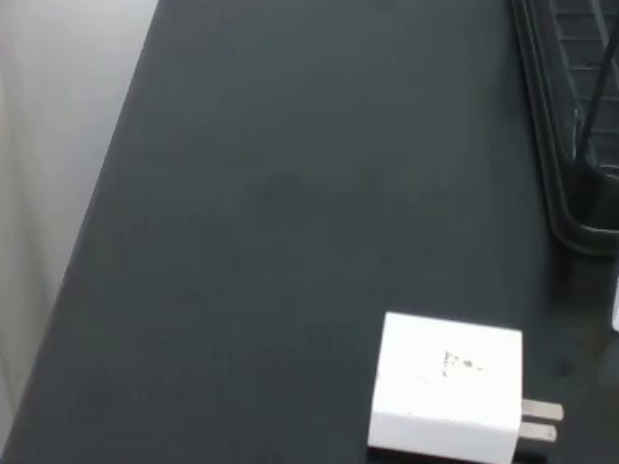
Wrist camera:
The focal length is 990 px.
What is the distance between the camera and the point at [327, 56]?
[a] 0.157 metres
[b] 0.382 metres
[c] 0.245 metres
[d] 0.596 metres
[d]
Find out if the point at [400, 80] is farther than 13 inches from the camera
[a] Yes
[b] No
[a]
